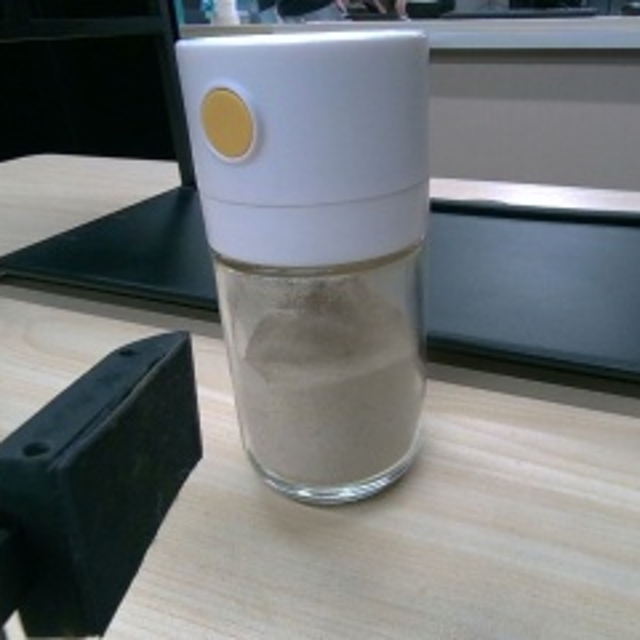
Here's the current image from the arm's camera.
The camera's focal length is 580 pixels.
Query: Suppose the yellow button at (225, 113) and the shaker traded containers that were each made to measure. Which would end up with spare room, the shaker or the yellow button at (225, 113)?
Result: the yellow button
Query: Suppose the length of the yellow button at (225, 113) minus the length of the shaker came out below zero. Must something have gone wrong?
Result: no
